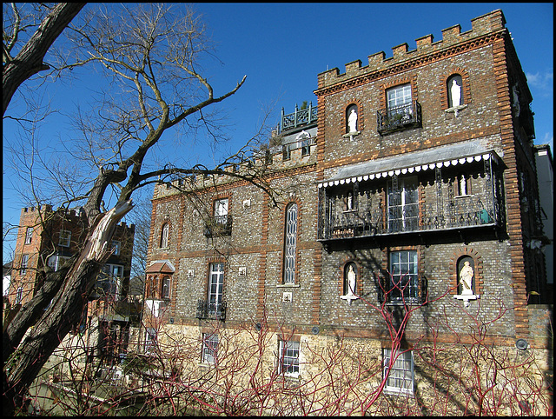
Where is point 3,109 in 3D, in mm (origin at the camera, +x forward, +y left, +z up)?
(6102, 3847, 1408)

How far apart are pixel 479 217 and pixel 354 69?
869 centimetres

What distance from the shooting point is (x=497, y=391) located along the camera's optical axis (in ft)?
41.7

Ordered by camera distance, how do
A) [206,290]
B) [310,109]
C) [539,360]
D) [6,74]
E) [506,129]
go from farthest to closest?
[310,109]
[206,290]
[506,129]
[539,360]
[6,74]

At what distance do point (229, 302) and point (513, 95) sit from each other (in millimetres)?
14866

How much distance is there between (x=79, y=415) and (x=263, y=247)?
14759 mm

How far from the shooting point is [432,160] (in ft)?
50.8

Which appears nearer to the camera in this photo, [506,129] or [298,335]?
[506,129]

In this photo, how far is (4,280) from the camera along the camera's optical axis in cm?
3244

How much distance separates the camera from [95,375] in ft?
23.5

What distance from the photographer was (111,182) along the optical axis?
9.98 meters

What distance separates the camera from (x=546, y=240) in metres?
16.2

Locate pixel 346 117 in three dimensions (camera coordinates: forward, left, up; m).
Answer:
(19.11, -3.00, 4.03)

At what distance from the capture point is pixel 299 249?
19016 millimetres

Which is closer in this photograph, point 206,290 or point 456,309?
point 456,309

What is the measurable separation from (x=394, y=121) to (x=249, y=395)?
1362 centimetres

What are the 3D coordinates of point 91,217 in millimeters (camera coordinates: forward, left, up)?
(9000, 3858, -171)

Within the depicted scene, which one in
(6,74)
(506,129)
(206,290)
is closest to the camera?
(6,74)

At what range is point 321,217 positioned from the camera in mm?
17969

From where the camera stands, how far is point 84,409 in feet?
19.8

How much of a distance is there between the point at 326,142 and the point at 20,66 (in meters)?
14.2

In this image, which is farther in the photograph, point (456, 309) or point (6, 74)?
point (456, 309)

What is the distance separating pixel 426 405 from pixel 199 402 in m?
10.2
